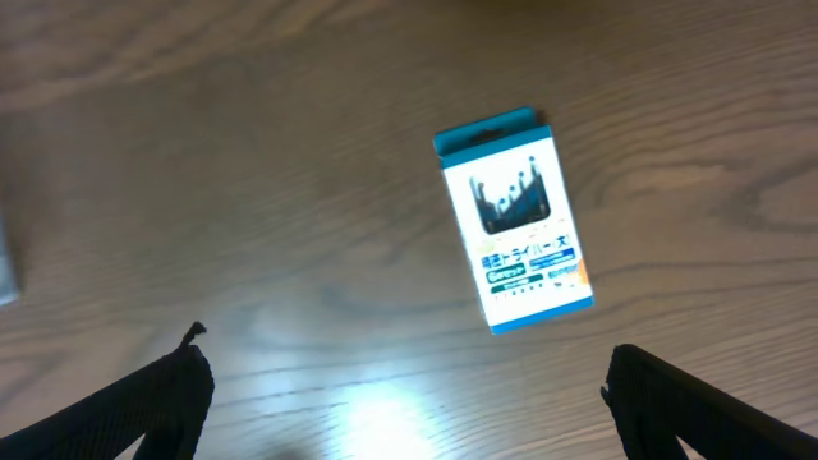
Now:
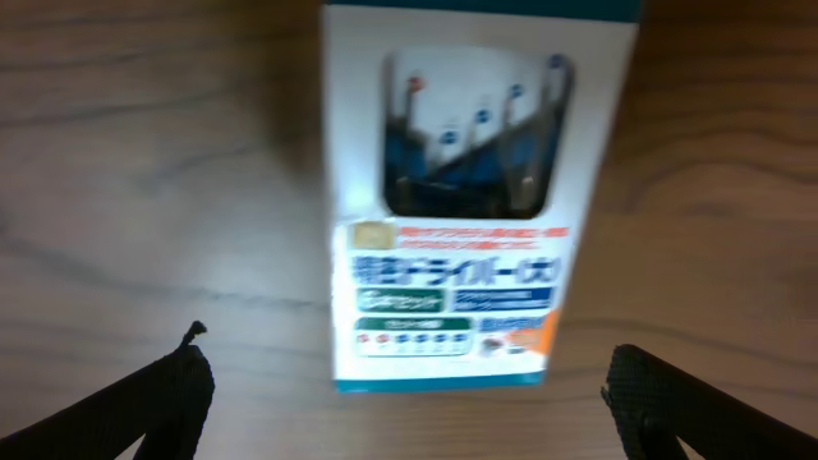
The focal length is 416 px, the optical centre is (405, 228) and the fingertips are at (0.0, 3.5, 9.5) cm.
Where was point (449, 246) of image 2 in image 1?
[517, 241]
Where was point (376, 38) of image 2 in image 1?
[464, 174]
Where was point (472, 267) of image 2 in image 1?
[531, 247]
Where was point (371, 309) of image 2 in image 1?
[495, 281]
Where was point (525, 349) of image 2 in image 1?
[576, 283]
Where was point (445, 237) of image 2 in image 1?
[514, 237]
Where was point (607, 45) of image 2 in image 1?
[546, 146]
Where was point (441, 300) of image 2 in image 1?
[524, 268]
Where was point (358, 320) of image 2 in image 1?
[491, 288]
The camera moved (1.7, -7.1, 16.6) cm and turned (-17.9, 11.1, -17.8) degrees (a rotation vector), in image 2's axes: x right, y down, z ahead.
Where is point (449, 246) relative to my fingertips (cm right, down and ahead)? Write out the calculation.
Match in image 1: (517, 241)
Lens distortion: small
Corrected for the turn = (517, 241) rotated by (17.9, -11.1, 17.8) degrees = (447, 133)
Parallax in y = 133 − 246 = -113 px
Pixels from centre = 133 − 228 = -95 px
Depth = (focal length × move down − pixels from centre × move ahead) ÷ parallax = (416 × (-7.1) − (-95) × 16.6) ÷ (-113) = (-2953.6 − (-1577)) ÷ (-113) = -1376.6 ÷ (-113) = 12.2 cm
Right of the camera = (x − centre x) × depth ÷ focal length = (449 − 405) × 12.2 ÷ 416 = 1.3 cm
Down from the camera = (y − centre y) × depth ÷ focal length = (246 − 228) × 12.2 ÷ 416 = 0.5 cm
From the fingertips = (right, down, depth) − fingertips = (1.3, 0.5, 12.2) − (0.0, 3.5, 9.5) = (1.3, -3.0, 2.7) cm
Between the fingers? no
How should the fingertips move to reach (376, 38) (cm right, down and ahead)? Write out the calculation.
Match in image 1: (464, 174)
Lens distortion: small
Corrected for the turn = (464, 174) rotated by (17.9, -11.1, 17.8) degrees = (421, 45)
Parallax in x = 421 − 376 = 45 px
Pixels from centre = 421 − 405 = 16 px
Depth = (focal length × move right − pixels from centre × move ahead) ÷ parallax = (416 × 1.7 − 16 × 16.6) ÷ 45 = (707.2 − 265.6) ÷ 45 = 441.6 ÷ 45 = 9.8 cm
Right of the camera = (x − centre x) × depth ÷ focal length = (376 − 405) × 9.8 ÷ 416 = -0.7 cm
Down from the camera = (y − centre y) × depth ÷ focal length = (38 − 228) × 9.8 ÷ 416 = -4.5 cm
From the fingertips = (right, down, depth) − fingertips = (-0.7, -4.5, 9.8) − (0.0, 3.5, 9.5) = (-0.7, -8.0, 0.3) cm
Between the fingers? no
